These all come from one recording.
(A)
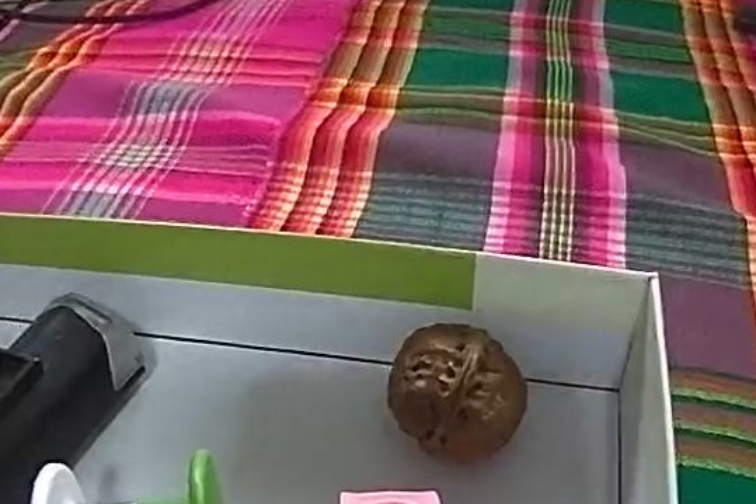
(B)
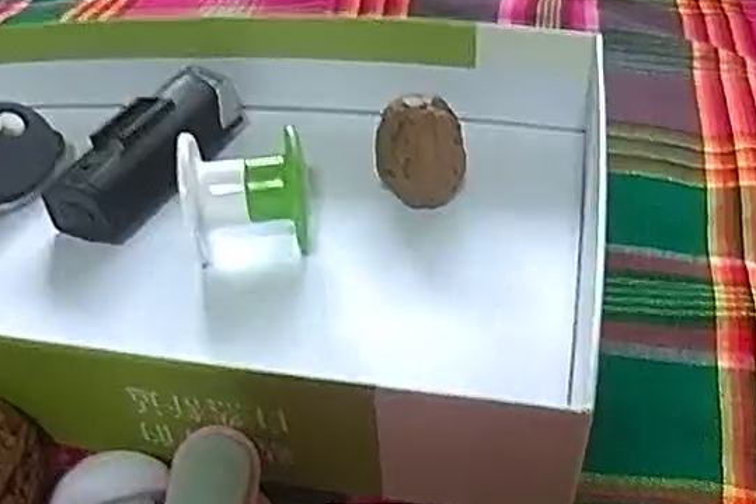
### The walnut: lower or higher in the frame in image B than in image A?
Higher

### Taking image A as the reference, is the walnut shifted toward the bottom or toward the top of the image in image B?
Toward the top

